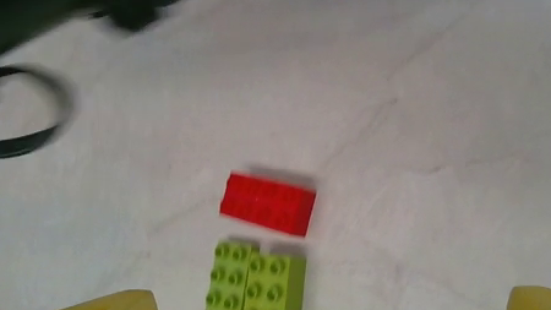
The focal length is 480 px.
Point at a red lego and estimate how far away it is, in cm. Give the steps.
Location: (277, 206)
Opposite edges: (261, 225), (273, 180)
Size in pixels = sqrt((273 - 261)^2 + (225 - 180)^2) = 47 px
Physical size: about 3.0 cm
Depth = focal length * physical size / size in pixels = 480 * 3.0 / 47 = 30.6 cm
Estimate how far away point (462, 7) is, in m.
0.31
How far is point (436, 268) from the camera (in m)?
0.27
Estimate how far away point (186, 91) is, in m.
0.42
